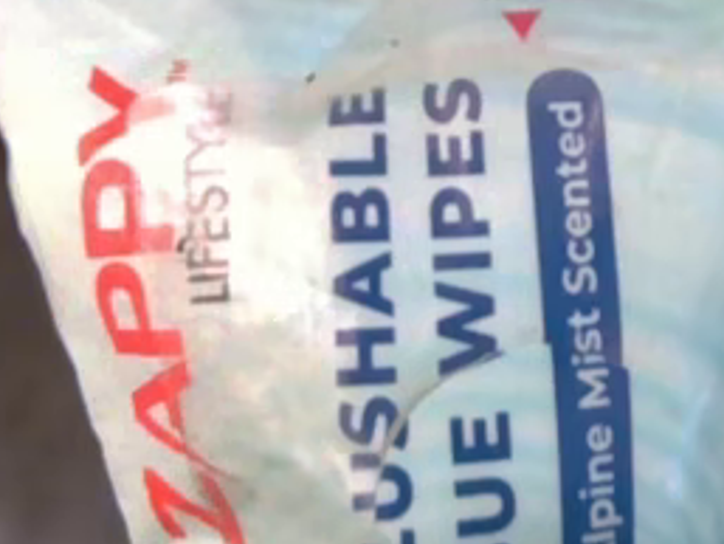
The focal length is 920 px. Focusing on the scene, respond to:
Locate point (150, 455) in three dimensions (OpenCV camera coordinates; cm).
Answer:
(-1.7, 1.5, 7.9)

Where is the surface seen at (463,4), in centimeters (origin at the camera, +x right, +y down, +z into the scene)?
(0.9, -2.4, 8.0)

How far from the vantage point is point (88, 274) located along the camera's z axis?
0.268ft

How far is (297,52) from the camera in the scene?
8.2cm

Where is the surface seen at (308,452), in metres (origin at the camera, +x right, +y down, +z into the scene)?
(-0.004, 0.014, 0.074)

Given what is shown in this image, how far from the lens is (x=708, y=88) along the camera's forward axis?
7.5 centimetres

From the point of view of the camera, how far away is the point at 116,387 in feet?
0.264

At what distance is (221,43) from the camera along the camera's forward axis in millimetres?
83

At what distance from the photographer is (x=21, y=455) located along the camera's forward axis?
0.286 meters

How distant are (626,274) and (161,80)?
0.142ft

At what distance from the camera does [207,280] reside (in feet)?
0.252

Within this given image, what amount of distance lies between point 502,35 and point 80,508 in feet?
0.806

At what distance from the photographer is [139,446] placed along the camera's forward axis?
79 millimetres

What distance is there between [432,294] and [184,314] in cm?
2.0

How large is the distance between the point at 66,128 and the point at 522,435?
0.047 m

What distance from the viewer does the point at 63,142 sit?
0.084 meters

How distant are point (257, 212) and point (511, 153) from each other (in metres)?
0.021
